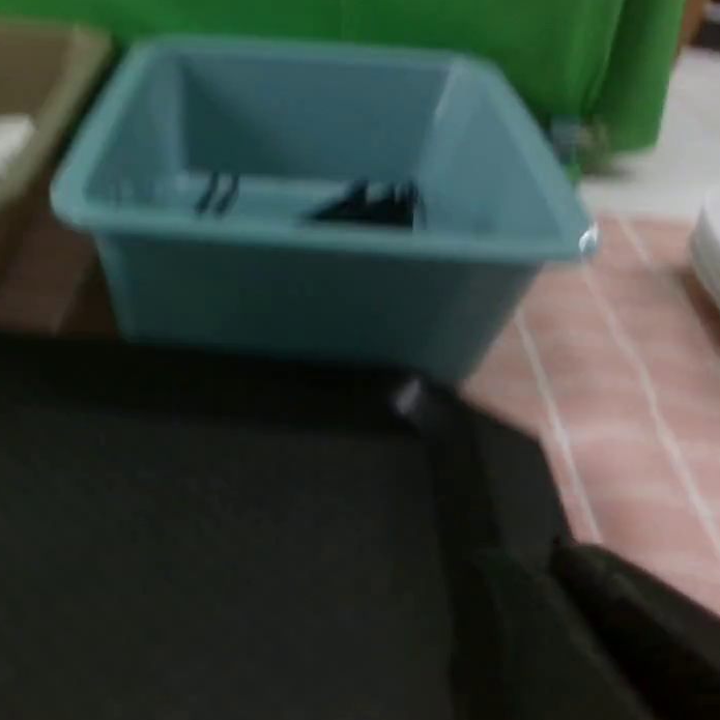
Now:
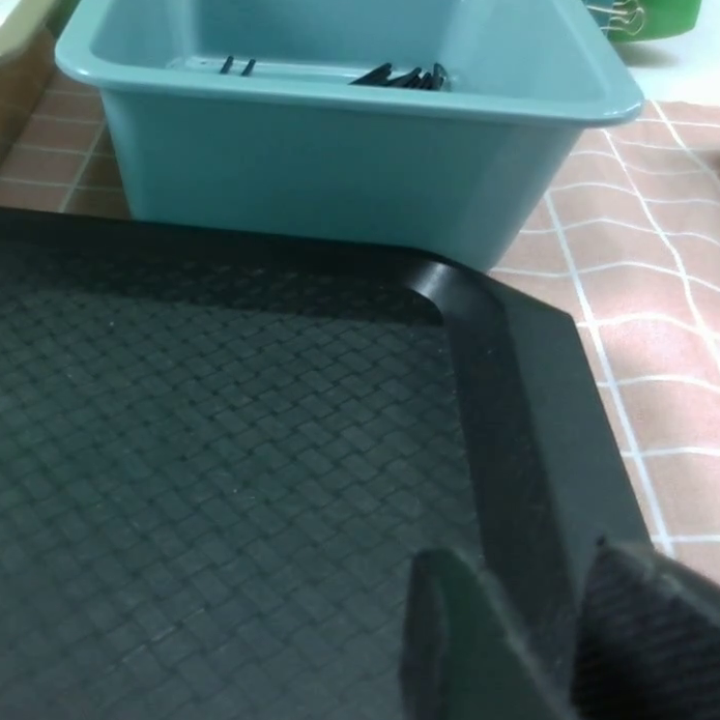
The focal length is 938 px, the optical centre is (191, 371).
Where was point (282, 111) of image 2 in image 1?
[261, 242]
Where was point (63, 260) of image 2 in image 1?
[56, 378]
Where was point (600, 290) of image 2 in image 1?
[570, 402]
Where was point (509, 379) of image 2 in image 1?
[481, 494]
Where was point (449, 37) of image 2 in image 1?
[424, 156]
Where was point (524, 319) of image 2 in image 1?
[494, 435]
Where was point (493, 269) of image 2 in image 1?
[466, 385]
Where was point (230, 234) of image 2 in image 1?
[215, 352]
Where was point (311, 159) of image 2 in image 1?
[289, 284]
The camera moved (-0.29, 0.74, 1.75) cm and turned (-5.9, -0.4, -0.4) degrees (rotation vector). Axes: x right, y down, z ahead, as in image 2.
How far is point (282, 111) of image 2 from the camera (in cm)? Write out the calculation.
In image 1: (261, 242)
Lens distortion: small
With the camera's turn undone = (261, 242) rotated by (5.9, 0.4, 0.4) degrees = (270, 142)
Shift in y = 142 − 111 = 31 px
Pixels from centre = 142 − 371 = -229 px
Depth = (focal length × move down − pixels from centre × move ahead) ÷ shift = (938 × 0.74 − (-229) × 1.75) ÷ 31 = (694.12 − (-400.75)) ÷ 31 = 1094.87 ÷ 31 = 35.3 cm
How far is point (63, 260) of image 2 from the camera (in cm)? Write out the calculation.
In image 1: (56, 378)
Lens distortion: small
With the camera's turn undone = (56, 378) rotated by (5.9, 0.4, 0.4) degrees = (62, 280)
Shift in y = 280 − 260 = 20 px
Pixels from centre = 280 − 371 = -91 px
Depth = (focal length × move down − pixels from centre × move ahead) ÷ shift = (938 × 0.74 − (-91) × 1.75) ÷ 20 = (694.12 − (-159.25)) ÷ 20 = 853.37 ÷ 20 = 42.7 cm
